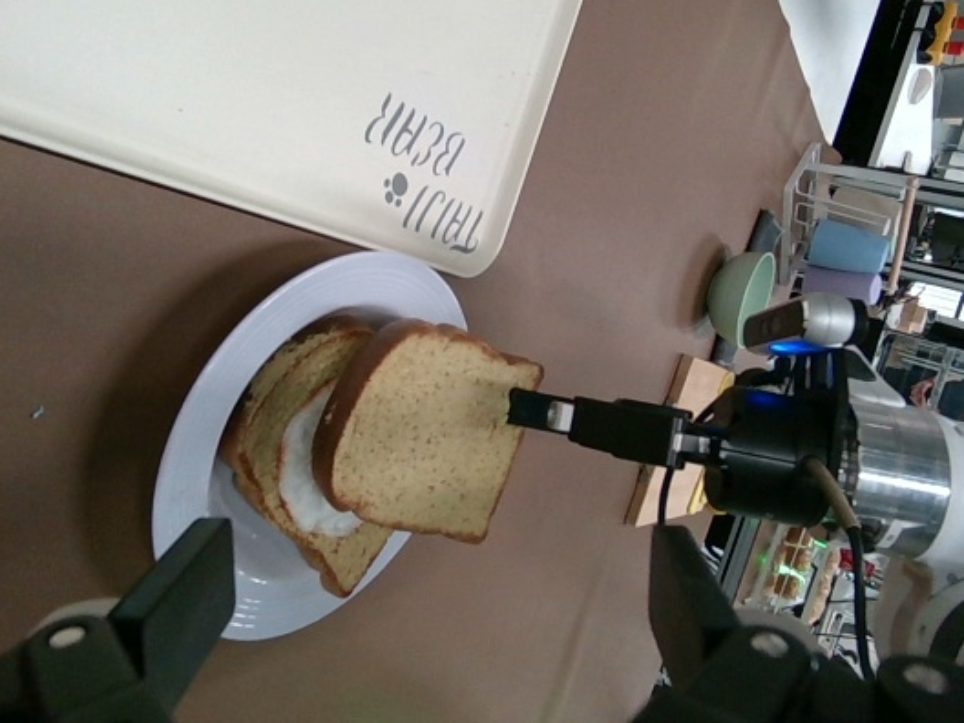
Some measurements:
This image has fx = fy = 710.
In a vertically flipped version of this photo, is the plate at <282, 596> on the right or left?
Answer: left
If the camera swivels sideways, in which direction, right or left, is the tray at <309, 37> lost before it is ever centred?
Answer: right
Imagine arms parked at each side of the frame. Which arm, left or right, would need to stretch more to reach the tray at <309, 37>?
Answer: right
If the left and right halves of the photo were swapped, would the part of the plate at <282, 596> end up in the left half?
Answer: no
